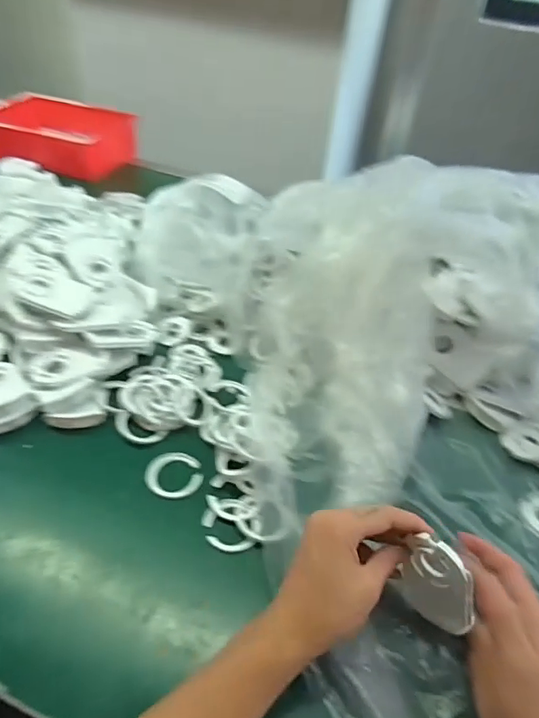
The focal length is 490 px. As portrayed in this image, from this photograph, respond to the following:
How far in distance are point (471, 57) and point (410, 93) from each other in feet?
3.437

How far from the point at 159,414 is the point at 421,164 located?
57.0cm

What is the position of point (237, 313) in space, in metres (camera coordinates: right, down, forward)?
(-0.042, -0.060, 0.634)

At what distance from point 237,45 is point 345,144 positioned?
0.540 m

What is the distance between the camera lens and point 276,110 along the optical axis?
109.9 centimetres

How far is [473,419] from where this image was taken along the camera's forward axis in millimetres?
595

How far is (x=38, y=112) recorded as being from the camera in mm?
1184

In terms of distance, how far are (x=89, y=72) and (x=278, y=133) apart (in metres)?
0.639

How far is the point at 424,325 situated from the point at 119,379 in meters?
0.361

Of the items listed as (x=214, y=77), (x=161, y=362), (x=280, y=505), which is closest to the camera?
(x=280, y=505)

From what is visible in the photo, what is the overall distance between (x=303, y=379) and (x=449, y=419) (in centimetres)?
18.3

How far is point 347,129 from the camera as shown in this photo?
1517 mm

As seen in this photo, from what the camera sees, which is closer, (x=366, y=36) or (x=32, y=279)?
(x=32, y=279)

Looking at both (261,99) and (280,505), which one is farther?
(261,99)

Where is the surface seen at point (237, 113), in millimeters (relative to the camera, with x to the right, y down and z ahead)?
(-72, -561, 1116)

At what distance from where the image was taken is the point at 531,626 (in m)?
0.329

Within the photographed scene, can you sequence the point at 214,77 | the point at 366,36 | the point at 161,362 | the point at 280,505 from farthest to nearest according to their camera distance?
the point at 366,36 → the point at 214,77 → the point at 161,362 → the point at 280,505

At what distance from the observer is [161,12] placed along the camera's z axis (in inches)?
41.94

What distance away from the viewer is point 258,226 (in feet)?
2.365

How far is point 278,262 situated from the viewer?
0.683 m

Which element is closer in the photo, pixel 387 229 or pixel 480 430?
pixel 387 229

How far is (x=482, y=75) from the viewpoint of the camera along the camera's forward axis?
1.672 metres

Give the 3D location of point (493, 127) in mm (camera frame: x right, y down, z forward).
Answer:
(781, -807, 1704)
